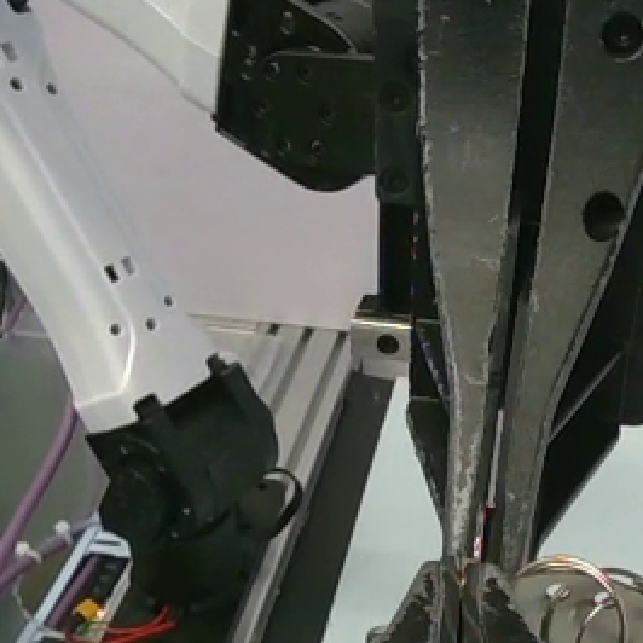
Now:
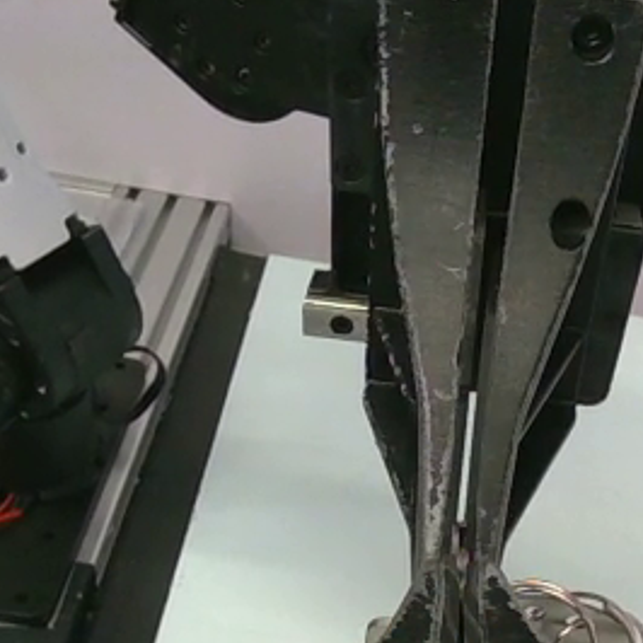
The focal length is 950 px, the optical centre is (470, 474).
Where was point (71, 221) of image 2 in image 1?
[212, 360]
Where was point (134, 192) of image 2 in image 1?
[274, 327]
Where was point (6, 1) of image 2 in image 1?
[164, 173]
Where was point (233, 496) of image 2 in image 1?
[365, 605]
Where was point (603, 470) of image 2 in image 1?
out of view
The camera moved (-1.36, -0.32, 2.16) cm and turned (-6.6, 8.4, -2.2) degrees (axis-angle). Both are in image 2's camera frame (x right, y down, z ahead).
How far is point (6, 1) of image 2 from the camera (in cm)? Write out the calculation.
In image 1: (164, 173)
Lens distortion: too large to triangulate
Depth ≈ 63.5 cm
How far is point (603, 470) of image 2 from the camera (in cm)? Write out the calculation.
In image 1: out of view, so can't triangulate
Depth ≈ 62.0 cm
